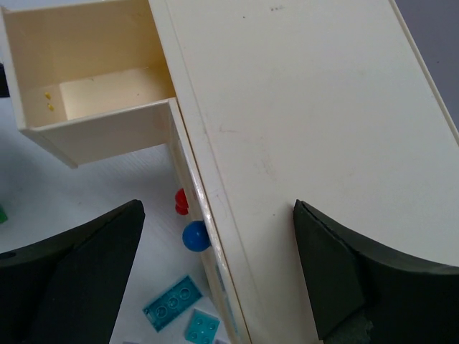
(1) If the photo were read like a map with north at the top, which of the blue knob or the small teal brick @ (x=183, y=294) would be further north?
Solution: The blue knob.
(2) Under the rule 'ignore the small teal brick @ (x=183, y=294) unless it is the farther of it and the blue knob from the lens', is the small teal brick @ (x=183, y=294) ignored?
Solution: No.
(3) Someone ordered these by distance from the lens, farthest first: the blue knob, then the small teal brick @ (x=183, y=294). Is that wrong or correct?
Solution: Wrong.
